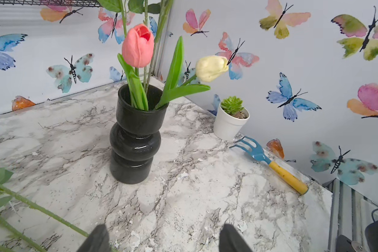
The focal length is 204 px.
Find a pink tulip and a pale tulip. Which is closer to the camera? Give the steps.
Pink tulip: pixel (138, 46), depth ≈ 20.8 cm
Pale tulip: pixel (211, 68), depth ≈ 26.3 cm
Comparison: 20.8 < 26.3
Closer: pink tulip
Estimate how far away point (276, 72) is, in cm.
62.8
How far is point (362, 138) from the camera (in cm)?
54.6
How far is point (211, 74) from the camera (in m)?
0.266
